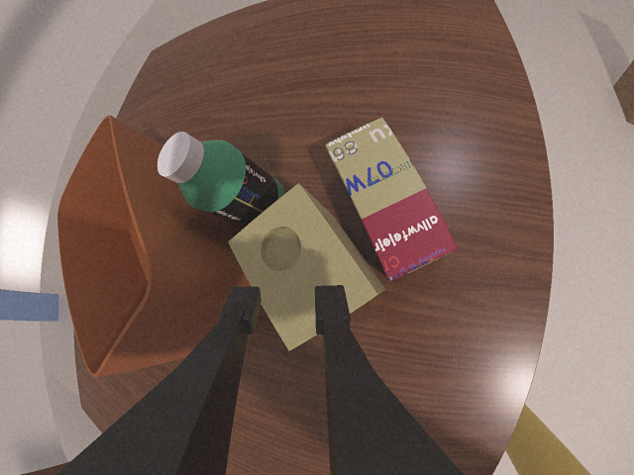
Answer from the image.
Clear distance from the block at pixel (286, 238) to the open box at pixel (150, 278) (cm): 3
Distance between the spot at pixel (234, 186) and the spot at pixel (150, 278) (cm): 8
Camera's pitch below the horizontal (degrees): 70
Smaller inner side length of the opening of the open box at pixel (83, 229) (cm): 13
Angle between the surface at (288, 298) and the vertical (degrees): 90
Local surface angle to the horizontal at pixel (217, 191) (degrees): 60
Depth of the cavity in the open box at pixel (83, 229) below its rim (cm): 11
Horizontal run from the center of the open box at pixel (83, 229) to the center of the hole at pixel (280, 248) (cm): 17
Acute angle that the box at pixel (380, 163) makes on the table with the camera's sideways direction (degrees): 68
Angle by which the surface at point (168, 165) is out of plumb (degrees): 90
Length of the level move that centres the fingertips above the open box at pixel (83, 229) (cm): 19
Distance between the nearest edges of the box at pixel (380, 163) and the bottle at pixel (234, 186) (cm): 5
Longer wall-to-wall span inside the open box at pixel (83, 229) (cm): 21
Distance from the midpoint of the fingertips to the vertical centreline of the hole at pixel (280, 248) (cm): 3
